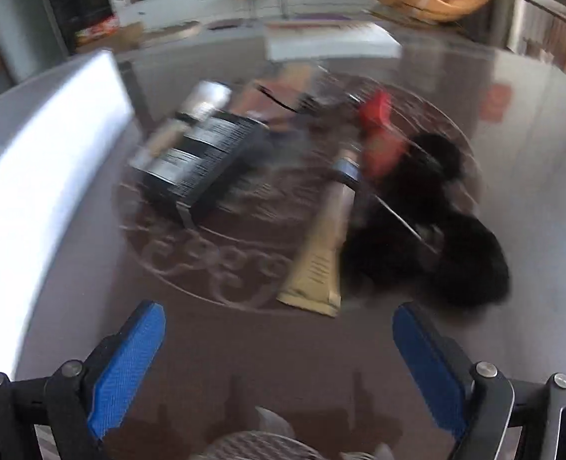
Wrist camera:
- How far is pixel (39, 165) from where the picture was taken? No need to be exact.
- About 20 cm.
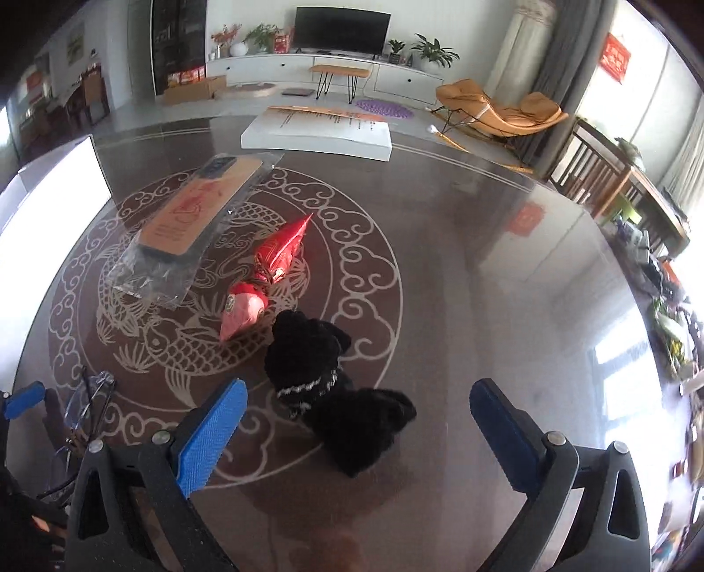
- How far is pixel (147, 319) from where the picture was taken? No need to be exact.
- About 16 cm.
